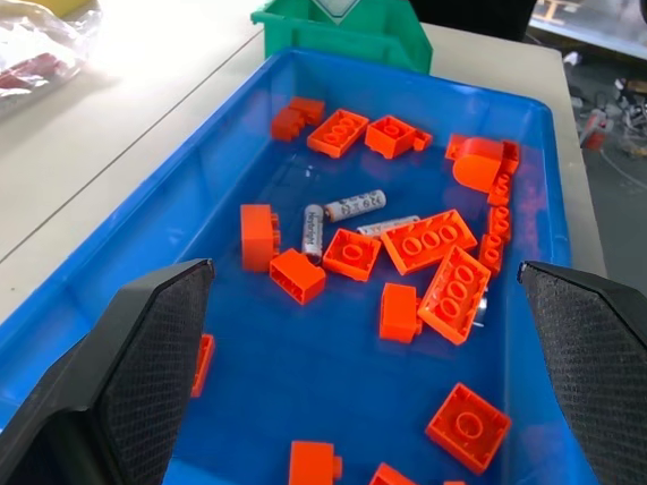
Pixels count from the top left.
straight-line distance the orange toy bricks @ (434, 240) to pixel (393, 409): 0.116 meters.
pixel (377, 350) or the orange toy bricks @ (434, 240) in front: Pixel (377, 350).
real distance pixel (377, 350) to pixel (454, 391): 0.046 meters.
